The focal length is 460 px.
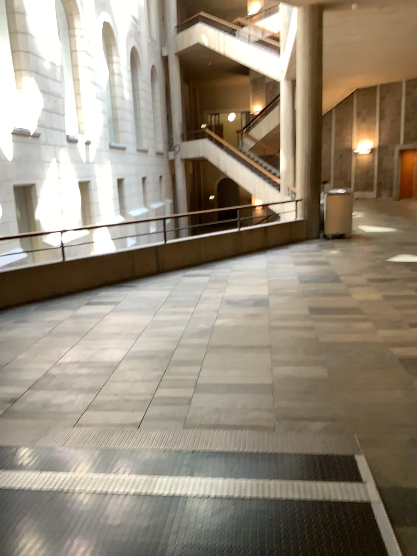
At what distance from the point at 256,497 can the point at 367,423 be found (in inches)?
41.9

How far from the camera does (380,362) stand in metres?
3.92

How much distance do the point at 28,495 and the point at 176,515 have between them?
778mm

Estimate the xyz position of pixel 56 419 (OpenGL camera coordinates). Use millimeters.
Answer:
(-1050, -1023, -3223)

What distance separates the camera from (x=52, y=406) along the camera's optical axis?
134 inches

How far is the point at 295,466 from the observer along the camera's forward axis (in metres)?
2.59

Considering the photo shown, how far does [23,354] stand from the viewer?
4.51 m

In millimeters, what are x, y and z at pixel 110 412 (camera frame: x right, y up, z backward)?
(-686, -997, -3287)

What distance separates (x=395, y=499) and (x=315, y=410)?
901 mm

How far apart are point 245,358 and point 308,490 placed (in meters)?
1.89

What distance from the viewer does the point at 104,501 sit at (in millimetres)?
2350

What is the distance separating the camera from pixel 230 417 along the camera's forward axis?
316 cm

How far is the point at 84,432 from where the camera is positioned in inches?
120

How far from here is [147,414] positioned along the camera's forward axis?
3.24 metres

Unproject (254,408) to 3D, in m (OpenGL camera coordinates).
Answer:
(0.33, -0.96, -3.27)

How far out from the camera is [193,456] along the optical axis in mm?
2730
